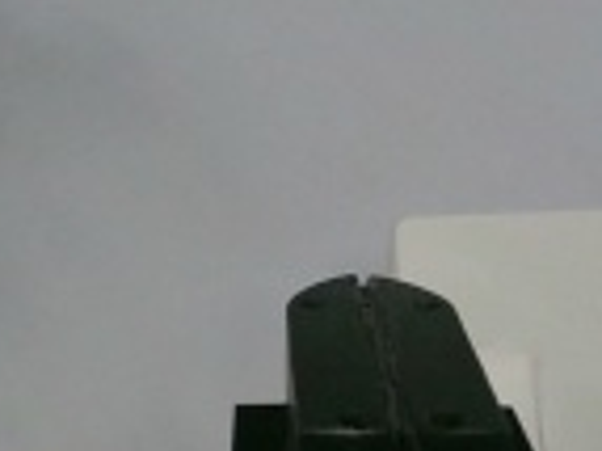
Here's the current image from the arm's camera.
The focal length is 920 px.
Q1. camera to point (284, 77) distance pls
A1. approximately 25.2 centimeters

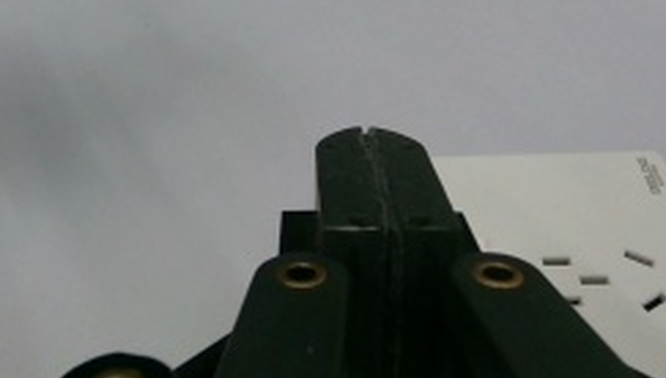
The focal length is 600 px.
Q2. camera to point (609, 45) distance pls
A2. approximately 27.0 centimeters

